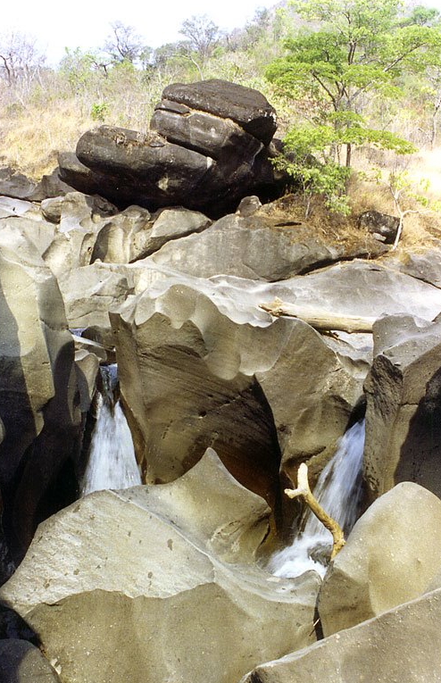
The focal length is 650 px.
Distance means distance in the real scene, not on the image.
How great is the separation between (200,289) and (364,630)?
3.68 meters

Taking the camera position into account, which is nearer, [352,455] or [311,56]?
[352,455]

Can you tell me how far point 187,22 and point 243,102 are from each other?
16.1 metres

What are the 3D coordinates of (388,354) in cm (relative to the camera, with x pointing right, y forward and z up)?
(112, 431, -9)

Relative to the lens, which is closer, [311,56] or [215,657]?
[215,657]

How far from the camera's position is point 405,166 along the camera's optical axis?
18081 mm

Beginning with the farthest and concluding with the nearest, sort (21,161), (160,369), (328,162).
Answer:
(21,161)
(328,162)
(160,369)

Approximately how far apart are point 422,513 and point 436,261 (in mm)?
10652

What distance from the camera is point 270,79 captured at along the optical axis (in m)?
15.3

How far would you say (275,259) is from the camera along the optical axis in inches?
510

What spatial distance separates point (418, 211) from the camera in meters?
14.4

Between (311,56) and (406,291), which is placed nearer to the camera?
(406,291)

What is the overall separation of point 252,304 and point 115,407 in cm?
187

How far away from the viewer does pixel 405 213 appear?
572 inches

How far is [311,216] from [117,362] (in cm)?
892

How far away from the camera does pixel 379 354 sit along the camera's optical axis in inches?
173

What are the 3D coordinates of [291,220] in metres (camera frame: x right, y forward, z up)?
(1.50, 13.69, 2.57)

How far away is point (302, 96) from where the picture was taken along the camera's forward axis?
15.7 m

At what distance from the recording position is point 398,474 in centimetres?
426

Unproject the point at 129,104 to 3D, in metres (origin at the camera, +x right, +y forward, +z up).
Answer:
(-2.90, 20.76, 7.58)

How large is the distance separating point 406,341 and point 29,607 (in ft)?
9.17

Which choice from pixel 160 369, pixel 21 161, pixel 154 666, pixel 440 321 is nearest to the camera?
pixel 154 666

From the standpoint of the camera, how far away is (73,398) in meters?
4.97
